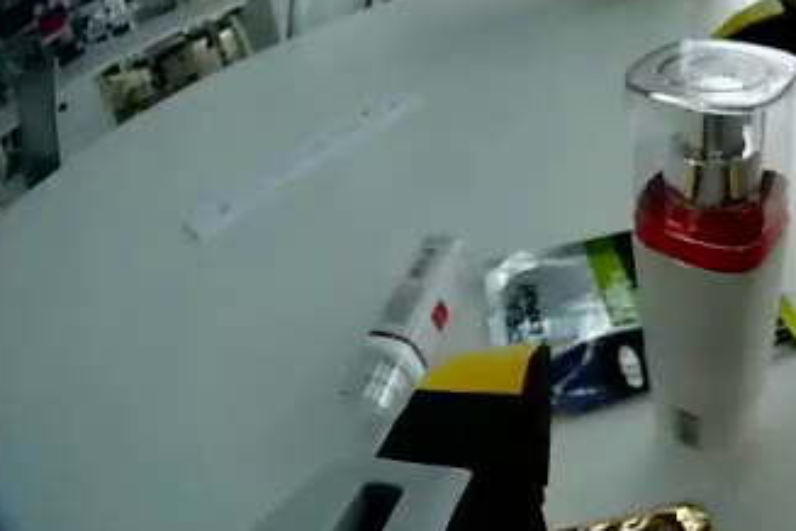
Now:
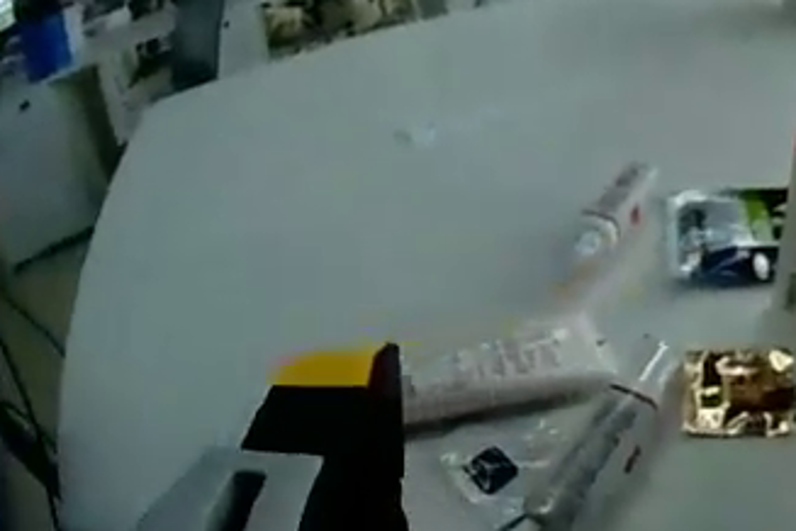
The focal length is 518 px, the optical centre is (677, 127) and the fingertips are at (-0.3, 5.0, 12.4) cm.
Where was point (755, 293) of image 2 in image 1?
[629, 415]
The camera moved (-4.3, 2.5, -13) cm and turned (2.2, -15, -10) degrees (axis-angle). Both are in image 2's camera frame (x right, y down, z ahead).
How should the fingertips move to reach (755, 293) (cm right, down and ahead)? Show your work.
In image 1: (629, 415)
Lens distortion: too large to triangulate
Estimated depth ~ 33.6 cm
Right of the camera ~ 5.3 cm
Down from the camera ~ 11.3 cm
From the fingertips = (right, down, depth) - fingertips = (5.3, 11.3, 33.6) - (-0.3, 5.0, 12.4) = (5.6, 6.3, 21.2) cm
Between the fingers? no
